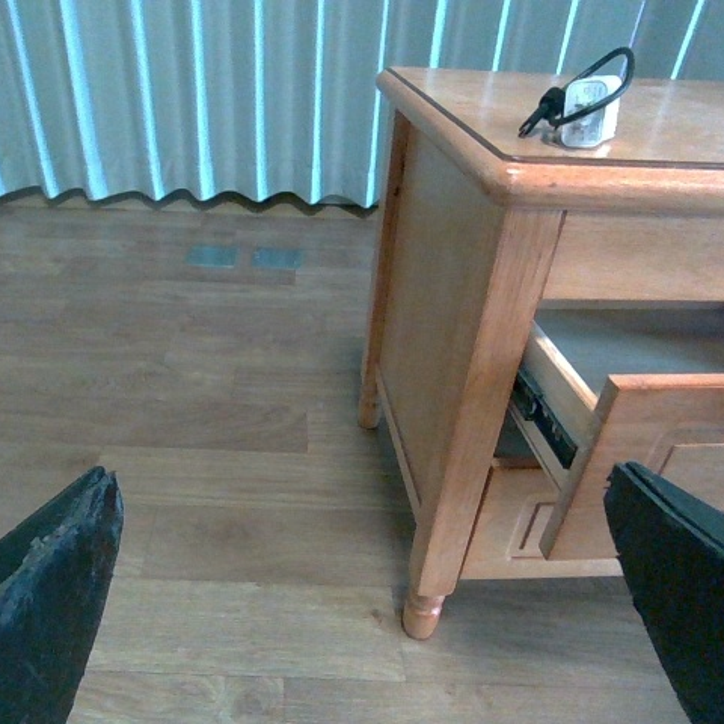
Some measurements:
Question: Along the tool's pointing axis, how far past the tip is the charger at (587, 113)?
Answer: About 11.8 inches

Question: The charger at (587, 113) sideways from the fingers: how far?
Answer: Right by 6.3 inches

Question: How far do you have to raise or lower the gripper, in its own frame, to point straight at the charger at (587, 113)?
Answer: Up by 0.9 inches

